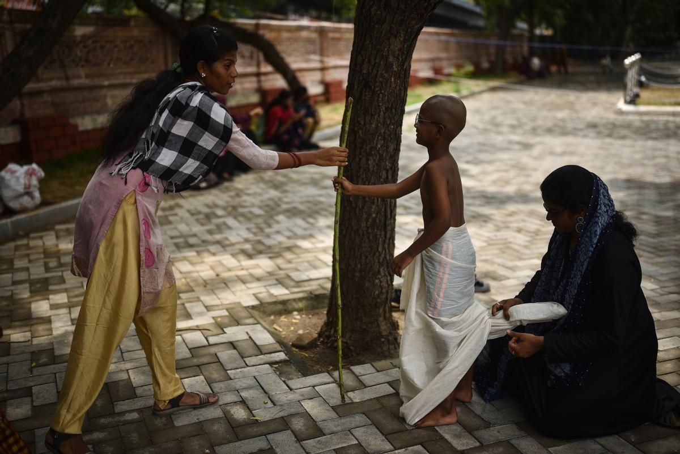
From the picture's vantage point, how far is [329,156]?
314cm

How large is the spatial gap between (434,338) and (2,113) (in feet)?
24.5

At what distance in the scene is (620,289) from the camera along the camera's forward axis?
9.40 ft

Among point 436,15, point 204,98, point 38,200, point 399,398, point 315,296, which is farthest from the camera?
point 436,15

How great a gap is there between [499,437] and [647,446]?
26.4 inches

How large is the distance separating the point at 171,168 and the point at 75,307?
7.73 feet

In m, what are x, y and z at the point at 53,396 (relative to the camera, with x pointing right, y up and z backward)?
(-1.57, -0.93, -3.46)

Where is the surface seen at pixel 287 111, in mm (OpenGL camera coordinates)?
(-917, 2001, -10930)

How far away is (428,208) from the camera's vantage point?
10.1 feet

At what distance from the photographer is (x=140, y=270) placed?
9.49 feet

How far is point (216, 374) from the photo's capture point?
147 inches

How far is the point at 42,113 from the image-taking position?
8.92 meters

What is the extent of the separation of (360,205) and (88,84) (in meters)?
7.29

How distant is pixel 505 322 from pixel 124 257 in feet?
6.19

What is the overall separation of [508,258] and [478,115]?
10.9 meters

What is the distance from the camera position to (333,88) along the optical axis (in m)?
16.3

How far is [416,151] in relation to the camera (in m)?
11.4

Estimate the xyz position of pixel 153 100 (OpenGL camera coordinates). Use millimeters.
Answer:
(-835, 569, -2832)

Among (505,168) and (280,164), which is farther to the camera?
(505,168)

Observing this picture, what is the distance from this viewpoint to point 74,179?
27.5 ft

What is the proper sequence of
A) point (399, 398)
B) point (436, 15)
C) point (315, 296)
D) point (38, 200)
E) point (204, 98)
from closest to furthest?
point (204, 98) < point (399, 398) < point (315, 296) < point (38, 200) < point (436, 15)

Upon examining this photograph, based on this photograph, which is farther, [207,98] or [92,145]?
[92,145]

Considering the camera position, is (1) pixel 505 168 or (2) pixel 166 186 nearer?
(2) pixel 166 186
